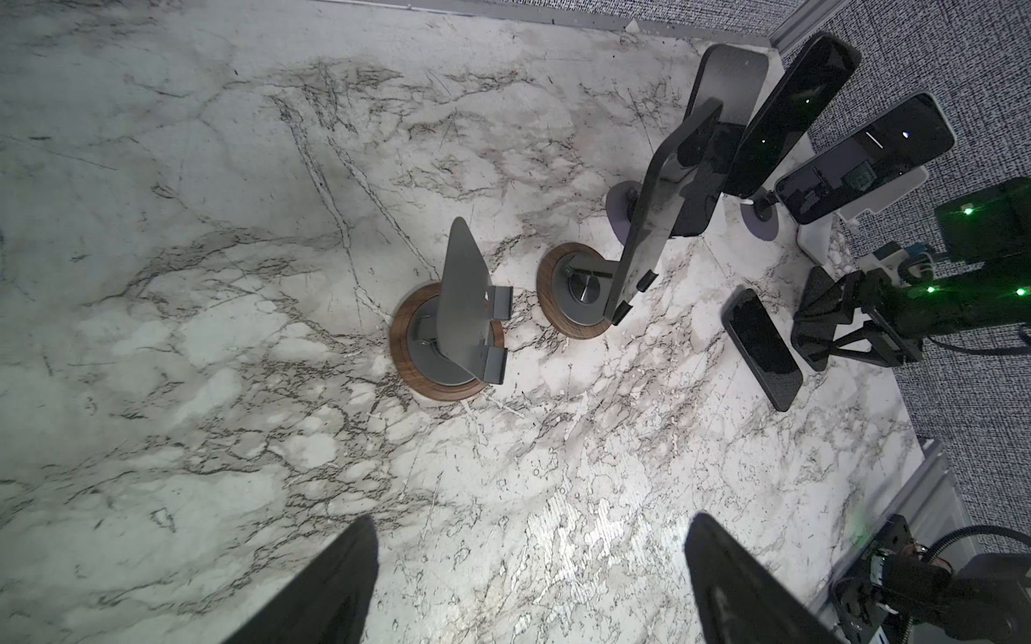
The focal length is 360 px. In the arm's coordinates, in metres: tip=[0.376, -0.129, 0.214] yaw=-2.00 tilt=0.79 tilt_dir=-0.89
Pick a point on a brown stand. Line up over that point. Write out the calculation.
Brown stand: at (416, 381)
Going straight down, the gripper lands at: (415, 461)
Offset right in the image ≈ -0.004 m
Offset up in the image ≈ 0.057 m
Image right, in the arm's axes = (cos(yaw), sin(yaw)) = (cos(-2.00), sin(-2.00)) = (-0.416, -0.909)
Image up, in the arm's axes = (-sin(yaw), cos(yaw)) = (0.909, -0.416)
Move = offset right * image right + offset up * image up = -0.004 * (-0.416, -0.909) + 0.057 * (0.909, -0.416) = (0.053, -0.020) m
Goal = tip + move = (0.376, -0.129) + (0.053, -0.020) = (0.429, -0.149) m
Length of the move = sqrt(0.053^2 + (-0.020)^2) = 0.057 m
Lined up already (within 0.02 m)? 0.057 >= 0.02, so no
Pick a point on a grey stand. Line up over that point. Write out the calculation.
Grey stand: at (452, 350)
Going straight down, the gripper lands at: (415, 461)
Offset right in the image ≈ -0.001 m
Offset up in the image ≈ 0.061 m
Image right, in the arm's axes = (cos(yaw), sin(yaw)) = (cos(-2.00), sin(-2.00)) = (-0.416, -0.909)
Image up, in the arm's axes = (-sin(yaw), cos(yaw)) = (0.909, -0.416)
Move = offset right * image right + offset up * image up = -0.001 * (-0.416, -0.909) + 0.061 * (0.909, -0.416) = (0.056, -0.024) m
Goal = tip + move = (0.376, -0.129) + (0.056, -0.024) = (0.432, -0.153) m
Length of the move = sqrt(0.056^2 + (-0.024)^2) = 0.061 m
Lined up already (within 0.02 m)? 0.061 >= 0.02, so no
